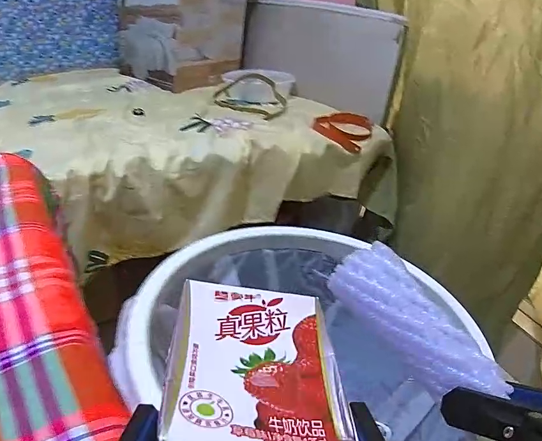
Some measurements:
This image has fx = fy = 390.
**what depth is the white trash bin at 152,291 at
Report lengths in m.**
0.230

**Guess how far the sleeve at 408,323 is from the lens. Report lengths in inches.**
6.8

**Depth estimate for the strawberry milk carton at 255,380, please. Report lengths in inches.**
3.9

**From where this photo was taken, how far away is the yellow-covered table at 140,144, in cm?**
67.1

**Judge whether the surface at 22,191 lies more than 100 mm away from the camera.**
Yes.

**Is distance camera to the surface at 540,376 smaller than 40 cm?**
No.

